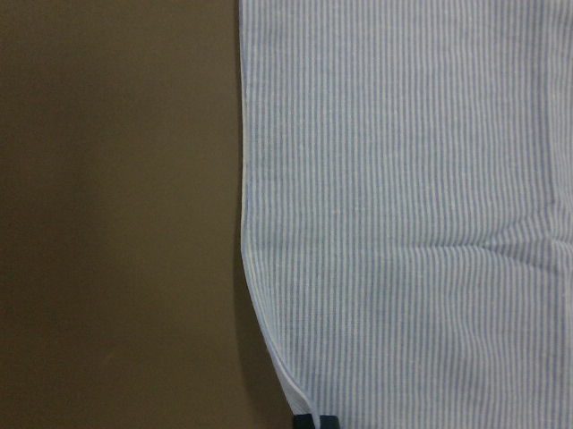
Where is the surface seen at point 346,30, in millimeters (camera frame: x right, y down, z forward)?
(25, -80, 179)

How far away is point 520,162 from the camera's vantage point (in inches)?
7.03

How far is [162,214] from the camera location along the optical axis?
0.562ft

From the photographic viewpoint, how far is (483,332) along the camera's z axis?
0.566ft

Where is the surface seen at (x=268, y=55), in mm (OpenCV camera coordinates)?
(-8, -69, 178)

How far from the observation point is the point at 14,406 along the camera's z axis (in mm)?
163

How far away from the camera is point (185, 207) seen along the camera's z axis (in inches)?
6.78

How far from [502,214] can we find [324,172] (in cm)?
7.7

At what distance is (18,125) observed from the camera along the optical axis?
171 millimetres

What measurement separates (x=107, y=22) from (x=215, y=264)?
0.113m

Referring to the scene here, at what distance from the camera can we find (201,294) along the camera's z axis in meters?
0.170

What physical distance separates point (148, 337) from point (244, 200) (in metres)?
0.067

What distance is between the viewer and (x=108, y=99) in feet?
0.571

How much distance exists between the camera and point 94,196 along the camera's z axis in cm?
17.1

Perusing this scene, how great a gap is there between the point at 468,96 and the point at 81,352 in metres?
0.192

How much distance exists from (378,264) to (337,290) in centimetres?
2.0

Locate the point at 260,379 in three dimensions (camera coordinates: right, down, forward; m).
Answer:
(-0.010, 0.066, 0.168)

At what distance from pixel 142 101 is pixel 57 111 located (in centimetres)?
3.5
